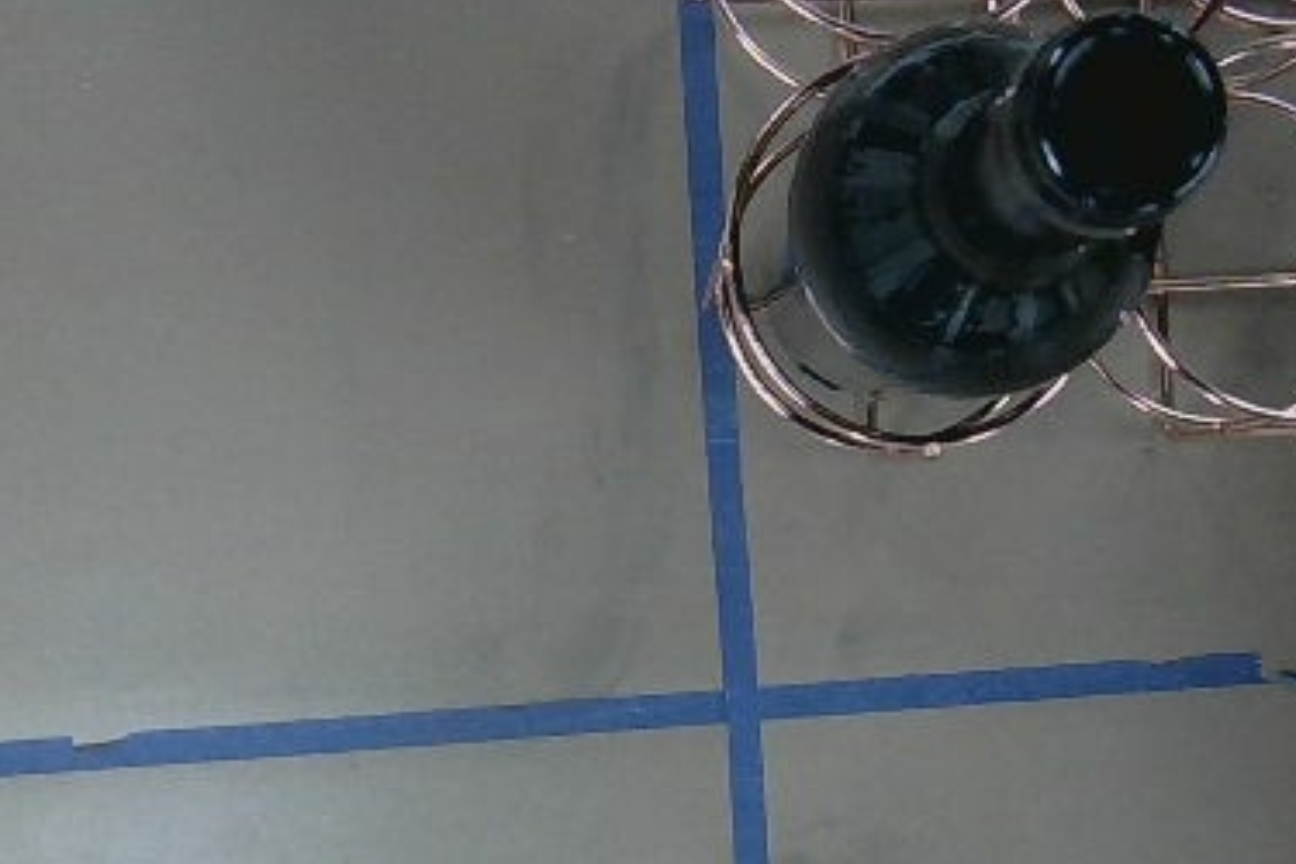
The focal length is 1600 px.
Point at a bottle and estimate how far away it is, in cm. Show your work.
Location: (938, 133)
Edge pixels: (831, 95), (1149, 270)
Apparent span = √((1149 − 831)² + (270 − 95)²) = 363 px
Actual span ≈ 6.8 cm
Depth = focal length × actual span ÷ apparent span = 1600 × 6.8 ÷ 363 = 30.0 cm
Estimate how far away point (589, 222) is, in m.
0.458
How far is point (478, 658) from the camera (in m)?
0.460
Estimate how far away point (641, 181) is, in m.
0.458
